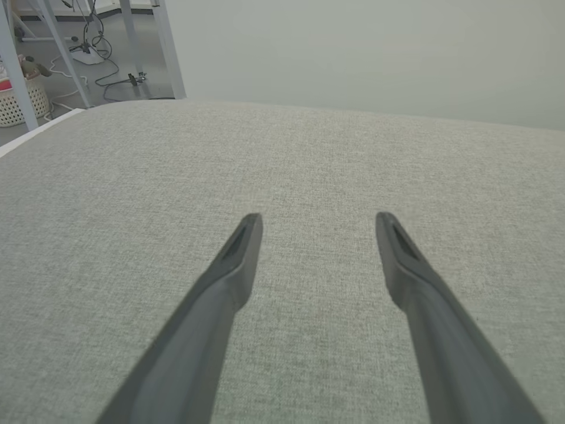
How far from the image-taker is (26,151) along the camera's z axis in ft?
0.97

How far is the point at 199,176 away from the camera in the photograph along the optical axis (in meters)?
0.23

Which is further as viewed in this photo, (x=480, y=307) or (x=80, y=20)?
(x=80, y=20)

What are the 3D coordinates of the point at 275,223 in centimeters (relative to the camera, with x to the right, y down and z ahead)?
(-0.4, 0.8, 19.5)

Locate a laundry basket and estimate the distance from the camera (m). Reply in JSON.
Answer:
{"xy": [4, 97], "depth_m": 1.003}

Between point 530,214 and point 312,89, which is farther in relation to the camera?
point 312,89

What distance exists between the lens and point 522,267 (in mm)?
162

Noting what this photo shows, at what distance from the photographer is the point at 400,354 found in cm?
13.4

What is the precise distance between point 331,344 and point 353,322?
0.02 metres

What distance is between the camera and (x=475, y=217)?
0.631 feet

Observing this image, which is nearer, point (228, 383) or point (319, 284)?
point (228, 383)

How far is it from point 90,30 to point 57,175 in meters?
2.19

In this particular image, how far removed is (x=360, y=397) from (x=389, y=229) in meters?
0.08

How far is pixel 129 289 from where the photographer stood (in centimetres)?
16.6

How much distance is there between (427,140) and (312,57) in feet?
1.10

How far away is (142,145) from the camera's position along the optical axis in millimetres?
278

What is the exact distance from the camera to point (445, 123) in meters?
0.32

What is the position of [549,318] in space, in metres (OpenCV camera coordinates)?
(0.143, 0.058, 0.140)
